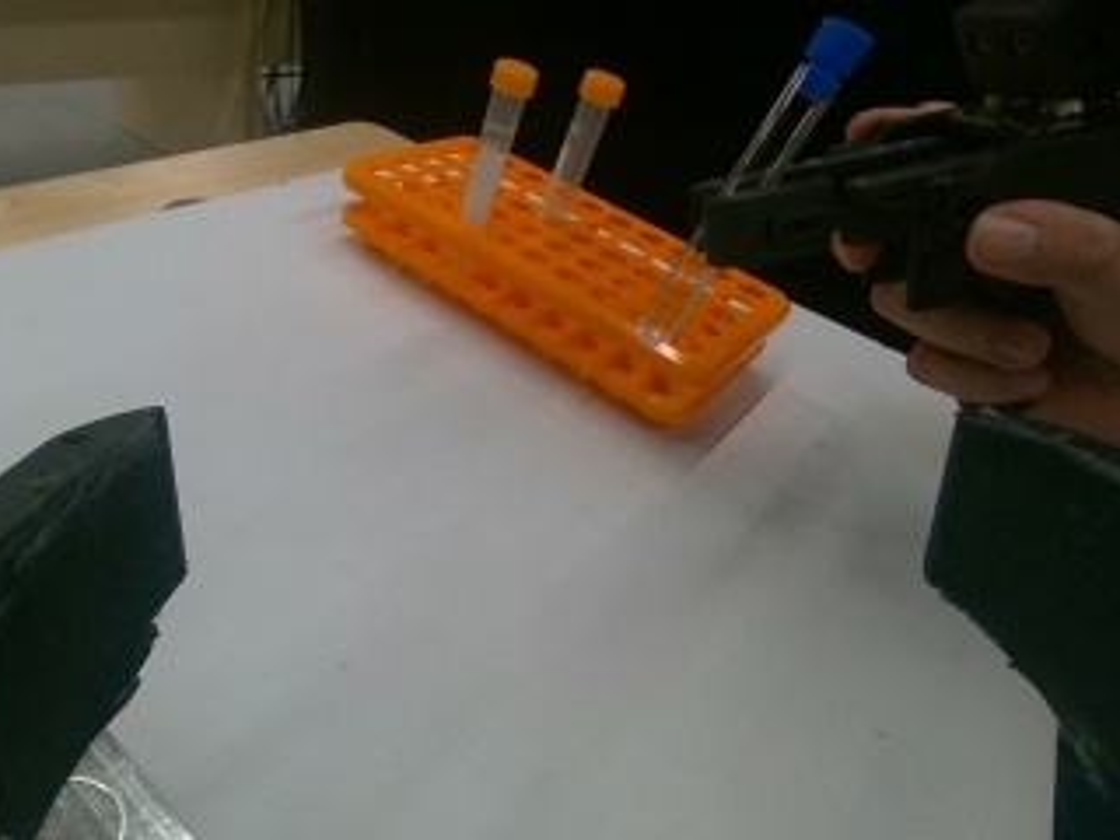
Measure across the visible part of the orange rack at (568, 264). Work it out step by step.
Actual size ≈ 24.4 cm
Opposite edges: (347, 167), (738, 370)
Size in pixels = √((738 − 347)² + (370 − 167)²) = 441 px
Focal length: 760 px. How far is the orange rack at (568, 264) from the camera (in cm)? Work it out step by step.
Depth = focal length × actual size ÷ size in pixels = 760 × 24.4 ÷ 441 = 42.0 cm
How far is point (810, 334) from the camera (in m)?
0.51
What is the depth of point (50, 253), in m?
0.39
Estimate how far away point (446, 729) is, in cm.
23.4
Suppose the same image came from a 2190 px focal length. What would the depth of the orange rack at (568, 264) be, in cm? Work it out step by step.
Depth = focal length × actual size ÷ size in pixels = 2190 × 24.4 ÷ 441 = 121.2 cm
